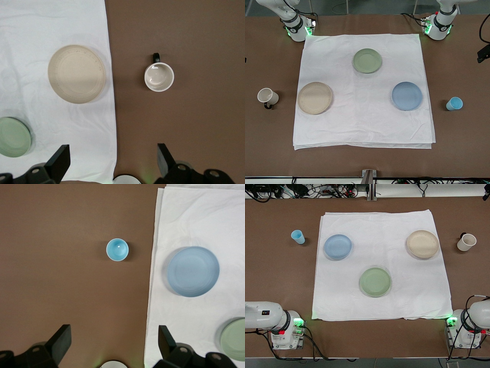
<question>The gray plate seen at x=76, y=74 is how far from the camera, in inches?</question>
<answer>22.7</answer>
<question>Determine whether the white mug seen at x=158, y=77 is positioned at a distance of less than 46 inches from the camera. Yes or no?</question>
<answer>Yes</answer>
<question>Judging by depth only, is the spot at x=216, y=67 nearer to the viewer than the spot at x=15, y=114? Yes or no?</question>
<answer>Yes</answer>
<question>Any idea how far the spot at x=31, y=79 is from the spot at x=209, y=144, in inches?</question>
<answer>30.7</answer>
<question>How much distance lies between the white mug seen at x=158, y=77 and the gray plate seen at x=76, y=74, point to point, in inches?</question>
<answer>12.5</answer>
